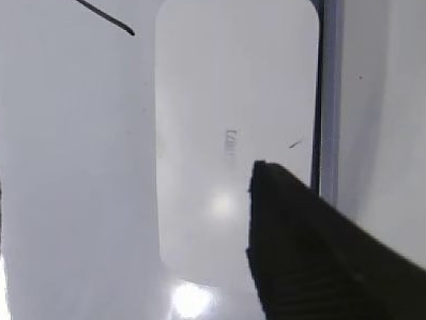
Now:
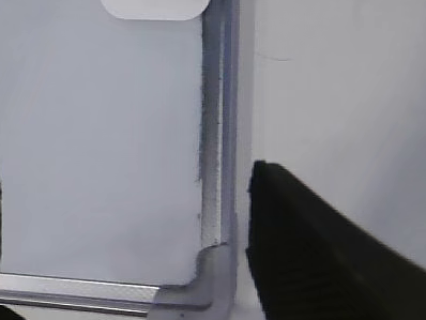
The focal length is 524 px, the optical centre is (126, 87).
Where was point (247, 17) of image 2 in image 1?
hidden
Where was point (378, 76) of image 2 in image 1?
out of view
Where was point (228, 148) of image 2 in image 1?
out of view
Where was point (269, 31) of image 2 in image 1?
hidden
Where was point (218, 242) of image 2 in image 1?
out of view
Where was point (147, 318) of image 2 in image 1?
out of view
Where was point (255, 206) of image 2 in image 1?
on the gripper
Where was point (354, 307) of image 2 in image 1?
on the gripper
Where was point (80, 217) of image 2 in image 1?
out of view
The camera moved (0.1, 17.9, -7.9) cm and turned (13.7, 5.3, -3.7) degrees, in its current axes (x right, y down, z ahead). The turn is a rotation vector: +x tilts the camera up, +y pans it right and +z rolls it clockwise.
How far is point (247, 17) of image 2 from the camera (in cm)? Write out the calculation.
Match in image 1: hidden, so can't triangulate
Estimated depth ≈ 30.7 cm
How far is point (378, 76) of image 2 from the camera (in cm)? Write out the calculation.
Match in image 1: out of view, so can't triangulate
Estimated depth ≈ 29.5 cm
